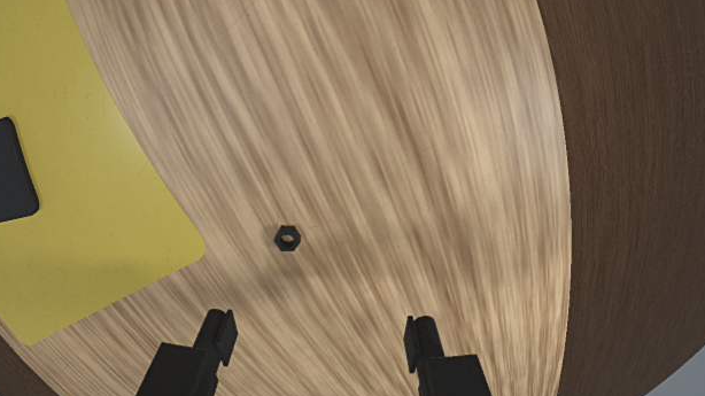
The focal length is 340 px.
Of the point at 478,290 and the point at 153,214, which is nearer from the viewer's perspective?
the point at 153,214

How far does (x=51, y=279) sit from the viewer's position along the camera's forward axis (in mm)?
189

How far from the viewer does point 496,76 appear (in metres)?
0.16

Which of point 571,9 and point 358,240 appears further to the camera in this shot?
point 571,9

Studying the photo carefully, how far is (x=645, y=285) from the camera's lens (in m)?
1.51

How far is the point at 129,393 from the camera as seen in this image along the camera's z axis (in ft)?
0.83

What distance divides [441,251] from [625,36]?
4.567ft

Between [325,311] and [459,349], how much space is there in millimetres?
118

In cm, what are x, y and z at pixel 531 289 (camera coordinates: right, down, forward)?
(13.4, 6.9, 22.2)

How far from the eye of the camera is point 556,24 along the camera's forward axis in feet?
2.91

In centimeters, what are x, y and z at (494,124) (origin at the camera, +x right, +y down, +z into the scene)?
(7.6, -3.9, 16.7)

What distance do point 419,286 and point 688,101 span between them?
6.178ft

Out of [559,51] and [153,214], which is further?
[559,51]

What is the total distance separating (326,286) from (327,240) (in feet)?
0.11

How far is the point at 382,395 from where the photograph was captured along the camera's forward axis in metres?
0.26

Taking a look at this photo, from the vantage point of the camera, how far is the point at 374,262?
0.20 meters

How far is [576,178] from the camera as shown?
3.729 ft
